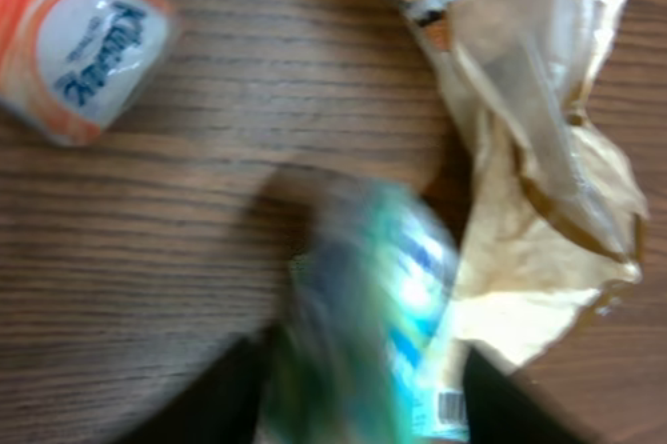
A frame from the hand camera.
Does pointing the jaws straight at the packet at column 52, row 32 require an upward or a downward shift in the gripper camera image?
Up.
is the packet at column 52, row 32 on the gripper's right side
Nope.
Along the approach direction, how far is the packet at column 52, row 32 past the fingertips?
About 4 centimetres.
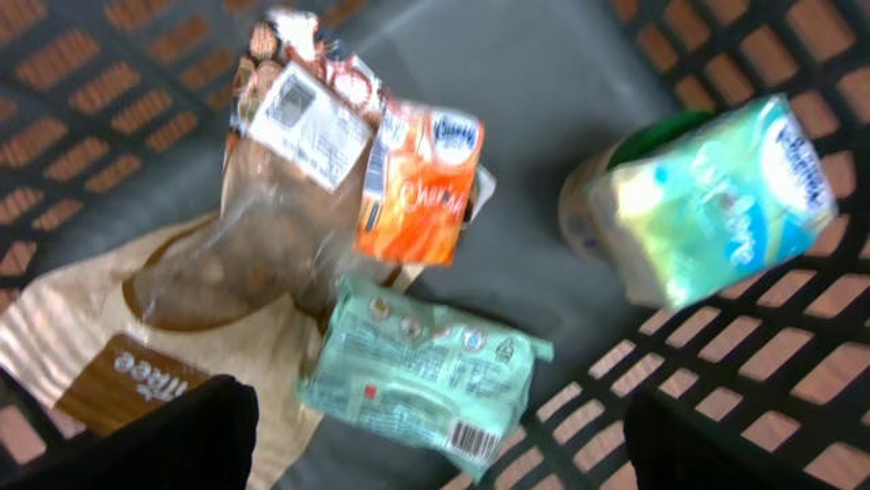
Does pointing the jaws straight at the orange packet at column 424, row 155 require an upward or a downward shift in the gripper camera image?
Up.
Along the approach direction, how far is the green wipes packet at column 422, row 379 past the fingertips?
About 10 centimetres.
